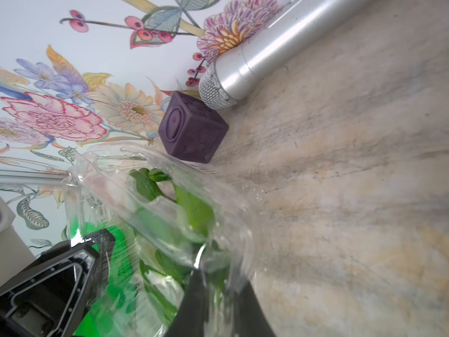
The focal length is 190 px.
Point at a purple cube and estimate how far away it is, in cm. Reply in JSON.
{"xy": [193, 129], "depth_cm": 19.7}
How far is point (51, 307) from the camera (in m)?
0.150
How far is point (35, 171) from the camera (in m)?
0.559
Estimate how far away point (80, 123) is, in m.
0.314
